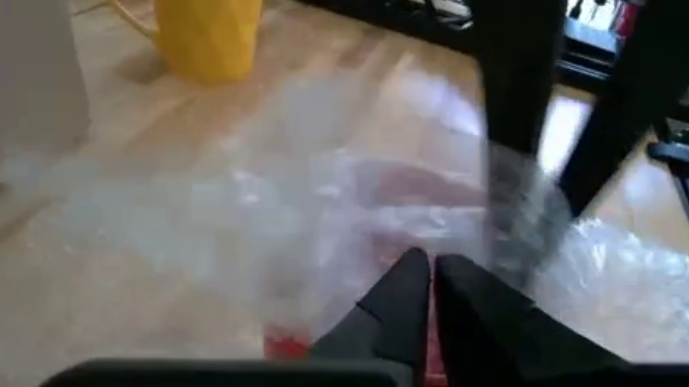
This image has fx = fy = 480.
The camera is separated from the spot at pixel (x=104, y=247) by 26.6 centimeters.
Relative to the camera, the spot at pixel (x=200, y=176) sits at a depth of 32.4 centimeters.
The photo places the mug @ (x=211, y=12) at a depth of 37.8 centimeters.
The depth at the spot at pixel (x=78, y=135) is 33.6 centimeters.
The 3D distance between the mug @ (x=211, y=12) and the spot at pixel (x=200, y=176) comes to 14.1 centimeters.
